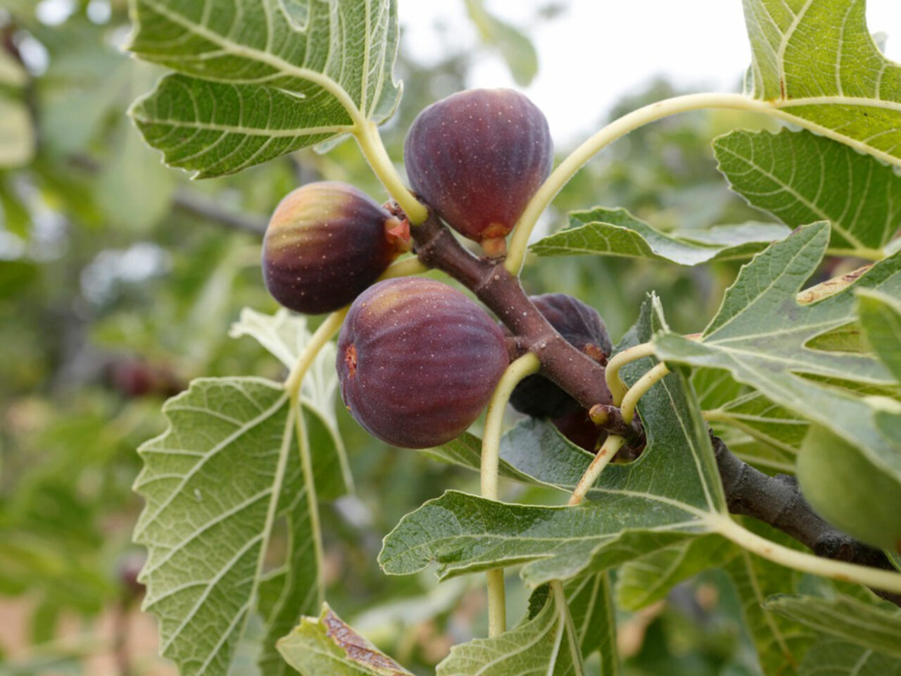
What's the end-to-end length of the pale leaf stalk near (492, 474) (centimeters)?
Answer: 7.6 cm
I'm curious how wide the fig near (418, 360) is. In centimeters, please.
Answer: 4.8 cm
